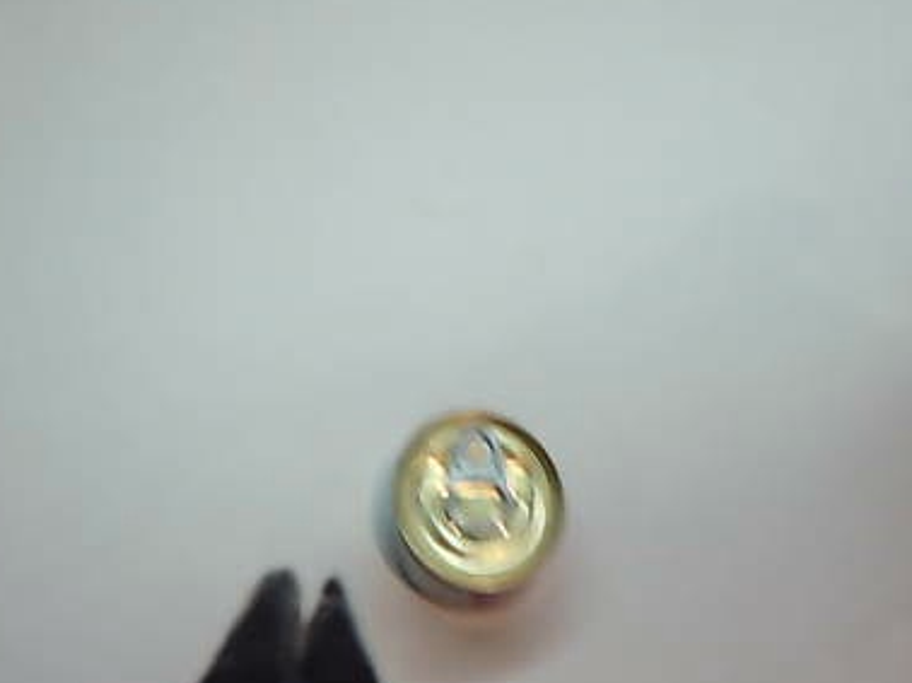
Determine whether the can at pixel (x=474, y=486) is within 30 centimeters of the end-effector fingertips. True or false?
True
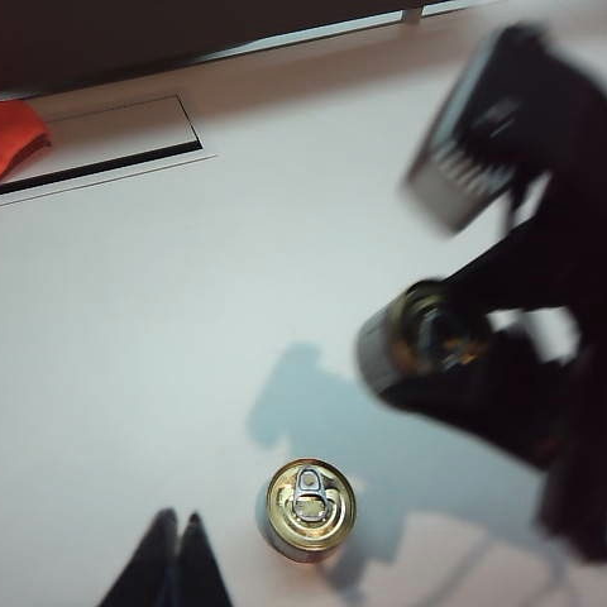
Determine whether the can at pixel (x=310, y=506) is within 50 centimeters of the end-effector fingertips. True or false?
True
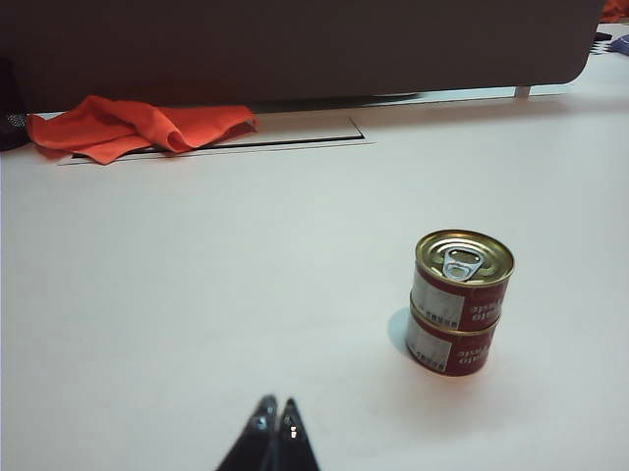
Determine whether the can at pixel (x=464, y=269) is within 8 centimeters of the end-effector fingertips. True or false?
False
